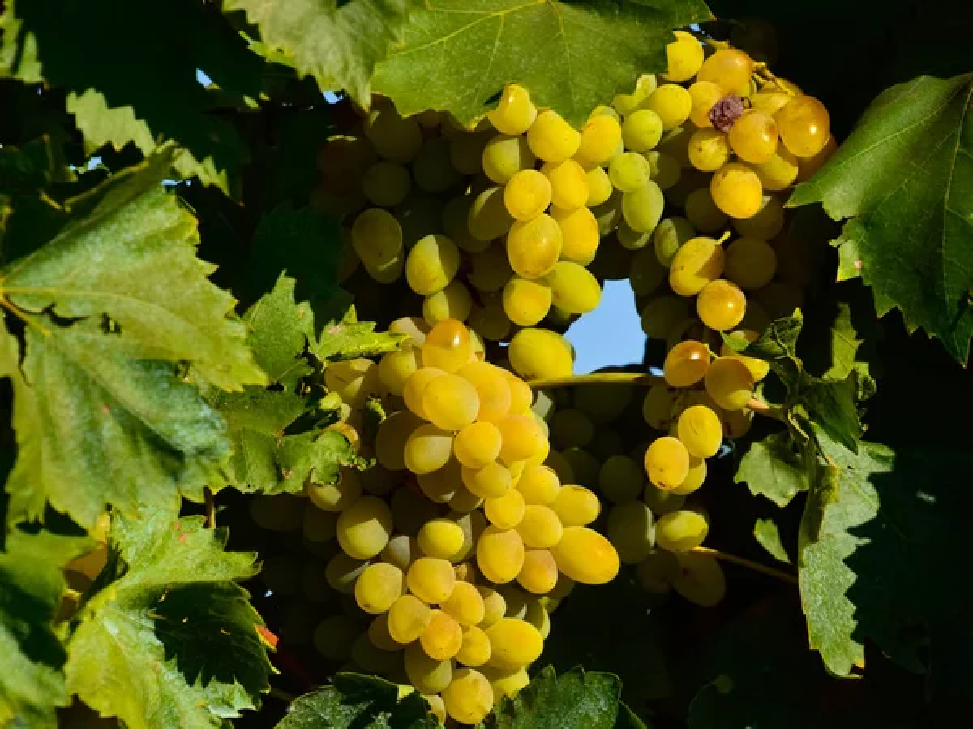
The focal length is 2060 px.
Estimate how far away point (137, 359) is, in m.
0.591
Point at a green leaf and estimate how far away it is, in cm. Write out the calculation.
Position in the image: (775, 468)
Opposite edges: (740, 465), (811, 476)
Apparent span = √((811 - 740)² + (476 - 465)²) = 72 px
Actual span ≈ 2.5 cm
Distance from the camera = focal length × actual span / apparent span = 2060 × 2.5 / 72 = 71.5 cm
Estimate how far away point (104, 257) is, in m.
0.595
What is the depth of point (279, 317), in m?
0.677
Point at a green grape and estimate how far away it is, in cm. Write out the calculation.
Position in the image: (540, 354)
Opposite edges: (510, 346), (573, 362)
Apparent span = √((573 - 510)² + (362 - 346)²) = 65 px
Actual span ≈ 2.3 cm
Distance from the camera = focal length × actual span / apparent span = 2060 × 2.3 / 65 = 72.9 cm
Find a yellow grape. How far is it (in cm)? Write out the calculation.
Position in the image: (586, 556)
Opposite edges: (560, 541), (617, 573)
Apparent span = √((617 - 560)² + (573 - 541)²) = 65 px
Actual span ≈ 2.2 cm
Distance from the camera = focal length × actual span / apparent span = 2060 × 2.2 / 65 = 69.7 cm
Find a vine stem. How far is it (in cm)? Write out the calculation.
Position in the image: (746, 564)
Opposite edges: (694, 547), (797, 580)
Apparent span = √((797 - 694)² + (580 - 547)²) = 108 px
Actual span ≈ 3.9 cm
Distance from the camera = focal length × actual span / apparent span = 2060 × 3.9 / 108 = 74.4 cm
